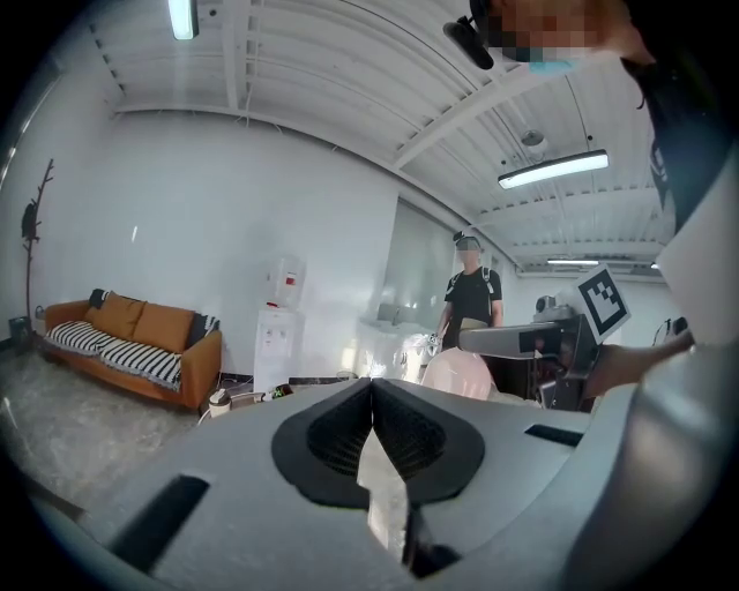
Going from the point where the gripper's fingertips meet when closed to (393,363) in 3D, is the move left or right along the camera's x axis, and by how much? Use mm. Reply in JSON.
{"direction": "right", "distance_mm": 234}

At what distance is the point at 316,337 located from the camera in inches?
70.84

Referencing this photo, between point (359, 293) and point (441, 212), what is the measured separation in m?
2.041

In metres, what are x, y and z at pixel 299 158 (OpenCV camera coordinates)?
(-0.766, -1.481, 1.561)

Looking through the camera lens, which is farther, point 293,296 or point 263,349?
point 293,296

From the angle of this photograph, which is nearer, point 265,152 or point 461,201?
point 265,152

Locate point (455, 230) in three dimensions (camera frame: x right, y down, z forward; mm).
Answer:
(1664, -1217, 3064)

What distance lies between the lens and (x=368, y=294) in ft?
6.778

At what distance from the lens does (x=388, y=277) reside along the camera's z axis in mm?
2322

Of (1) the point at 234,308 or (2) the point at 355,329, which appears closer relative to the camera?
(1) the point at 234,308

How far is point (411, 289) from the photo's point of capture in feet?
8.331

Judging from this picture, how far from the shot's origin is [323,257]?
178.7 cm

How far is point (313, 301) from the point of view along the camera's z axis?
1764 mm

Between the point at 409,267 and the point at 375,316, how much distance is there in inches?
36.54

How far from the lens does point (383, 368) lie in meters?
1.647

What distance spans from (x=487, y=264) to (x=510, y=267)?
1.532 meters

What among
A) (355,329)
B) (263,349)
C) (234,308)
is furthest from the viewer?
(355,329)

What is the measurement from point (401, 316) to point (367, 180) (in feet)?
6.191

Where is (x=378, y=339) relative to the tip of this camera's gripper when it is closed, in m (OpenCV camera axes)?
(0.076, 0.396, 1.519)

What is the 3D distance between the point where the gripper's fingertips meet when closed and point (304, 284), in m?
1.738

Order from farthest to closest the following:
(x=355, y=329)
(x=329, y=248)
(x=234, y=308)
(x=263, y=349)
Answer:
(x=355, y=329), (x=329, y=248), (x=234, y=308), (x=263, y=349)

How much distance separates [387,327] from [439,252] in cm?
168.7

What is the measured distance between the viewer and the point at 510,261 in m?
4.237

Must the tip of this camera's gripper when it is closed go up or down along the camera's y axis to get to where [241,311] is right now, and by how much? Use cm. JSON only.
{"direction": "down", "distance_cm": 11.8}

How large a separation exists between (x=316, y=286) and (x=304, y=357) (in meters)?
0.771

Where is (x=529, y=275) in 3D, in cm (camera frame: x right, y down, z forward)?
(481.6, -53.6, 414.9)

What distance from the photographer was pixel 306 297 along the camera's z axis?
172.8 cm
